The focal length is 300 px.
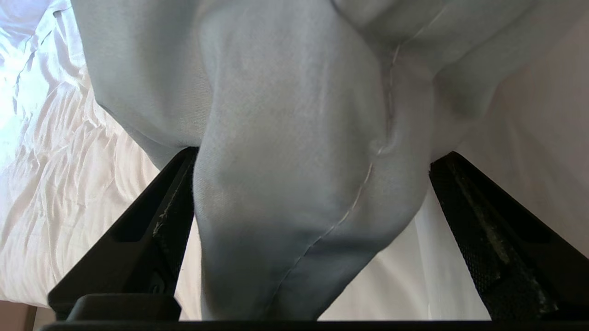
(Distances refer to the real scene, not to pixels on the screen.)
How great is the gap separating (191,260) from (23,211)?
1.742 ft

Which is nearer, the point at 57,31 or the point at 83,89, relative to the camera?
the point at 83,89

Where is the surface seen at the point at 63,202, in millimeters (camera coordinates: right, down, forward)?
(-404, 62, 511)

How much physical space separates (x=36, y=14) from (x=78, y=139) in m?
0.480

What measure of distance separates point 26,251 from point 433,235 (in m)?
0.694

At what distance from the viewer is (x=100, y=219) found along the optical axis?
42.8cm

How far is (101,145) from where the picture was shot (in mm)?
487

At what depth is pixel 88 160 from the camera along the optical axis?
1.641ft

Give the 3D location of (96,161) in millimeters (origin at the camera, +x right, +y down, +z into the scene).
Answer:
(-326, -10, 483)

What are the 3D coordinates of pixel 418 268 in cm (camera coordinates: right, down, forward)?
(8.3, 6.8, 19.8)

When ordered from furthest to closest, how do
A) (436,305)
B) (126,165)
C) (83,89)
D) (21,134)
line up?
(21,134)
(83,89)
(126,165)
(436,305)

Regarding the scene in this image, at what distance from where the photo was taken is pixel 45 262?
1.656 ft

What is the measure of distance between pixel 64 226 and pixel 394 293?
20.91 inches

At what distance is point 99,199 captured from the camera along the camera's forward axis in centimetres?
44.6

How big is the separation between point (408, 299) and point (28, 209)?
0.725 m

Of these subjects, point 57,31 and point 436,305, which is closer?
point 436,305

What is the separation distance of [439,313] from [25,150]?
90.0 cm

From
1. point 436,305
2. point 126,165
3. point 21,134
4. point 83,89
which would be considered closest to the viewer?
point 436,305

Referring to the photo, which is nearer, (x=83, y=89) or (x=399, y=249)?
(x=399, y=249)

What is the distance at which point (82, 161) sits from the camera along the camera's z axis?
510 millimetres

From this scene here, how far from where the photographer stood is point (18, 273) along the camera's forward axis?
1.823 ft

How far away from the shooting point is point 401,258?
20.6 cm

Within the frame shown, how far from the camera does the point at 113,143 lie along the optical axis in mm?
464
